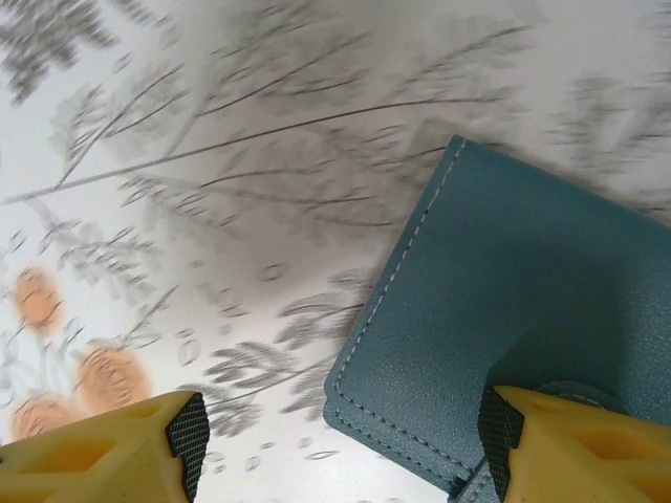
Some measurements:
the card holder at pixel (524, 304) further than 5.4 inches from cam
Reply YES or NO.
NO
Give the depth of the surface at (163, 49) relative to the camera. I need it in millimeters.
109
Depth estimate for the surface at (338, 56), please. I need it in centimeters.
9.8
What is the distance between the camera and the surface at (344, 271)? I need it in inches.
4.3
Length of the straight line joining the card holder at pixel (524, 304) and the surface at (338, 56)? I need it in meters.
0.073
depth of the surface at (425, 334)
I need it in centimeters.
10.1
